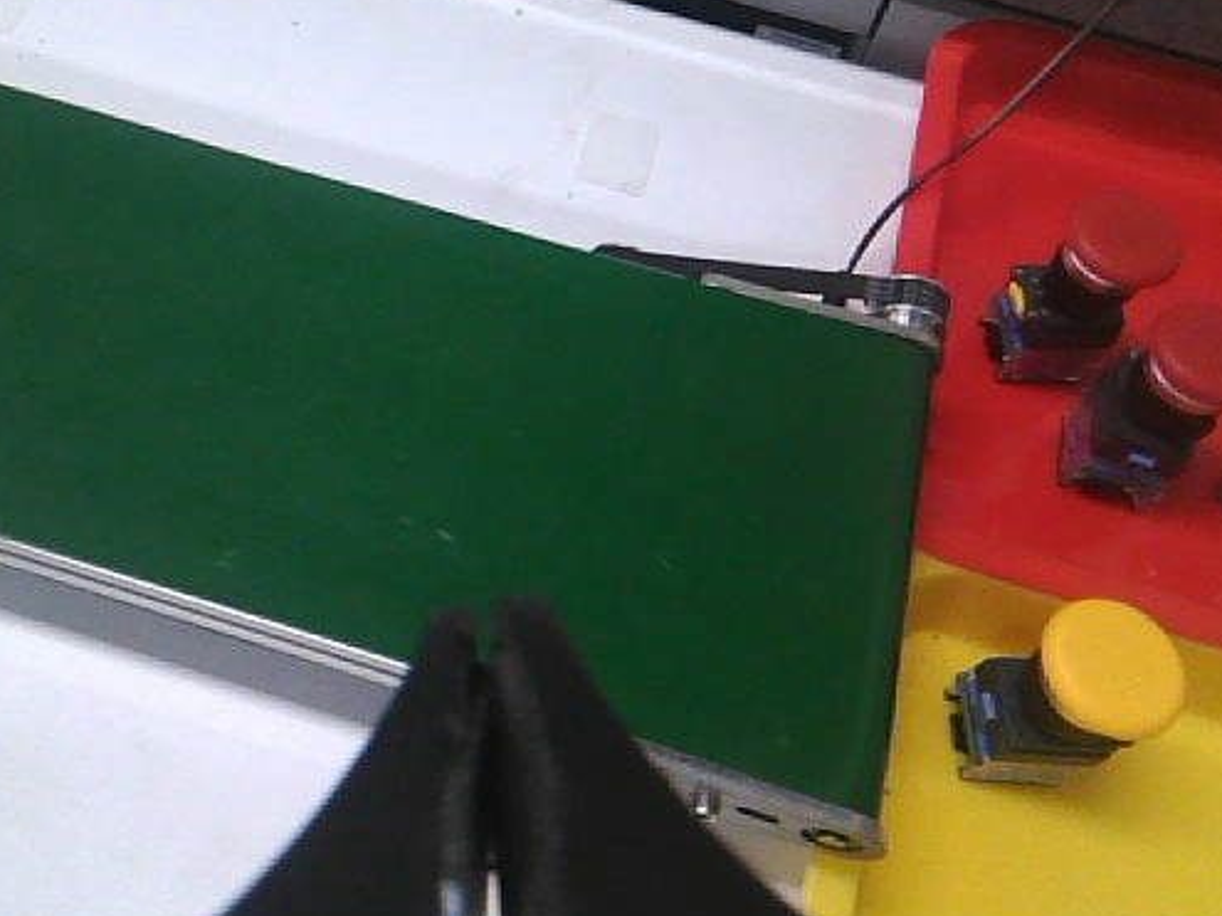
3 in wide hole, the yellow button at (1112, 667) pass or not Yes.
Compare the depth of the yellow button at (1112, 667) and the red button at (1122, 238); which is closer to the camera? Should be the yellow button.
Could a parallel gripper set to 0.81 in close around the red button at (1122, 238)? No.
